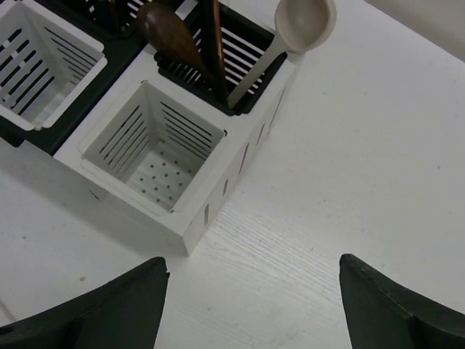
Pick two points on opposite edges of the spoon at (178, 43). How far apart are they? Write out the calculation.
Physical size ≈ 2.6 cm
Edge pixels: (166, 57), (189, 33)
Size in pixels = sqrt((189 - 166)^2 + (57 - 33)^2) = 33 px
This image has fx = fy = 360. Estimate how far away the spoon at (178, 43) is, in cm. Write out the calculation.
Depth = focal length * physical size / size in pixels = 360 * 2.6 / 33 = 28.4 cm
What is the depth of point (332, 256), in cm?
40.1
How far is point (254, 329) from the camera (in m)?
0.369
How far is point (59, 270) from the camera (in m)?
0.346
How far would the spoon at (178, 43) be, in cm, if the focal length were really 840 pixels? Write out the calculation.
Depth = focal length * physical size / size in pixels = 840 * 2.6 / 33 = 66.2 cm
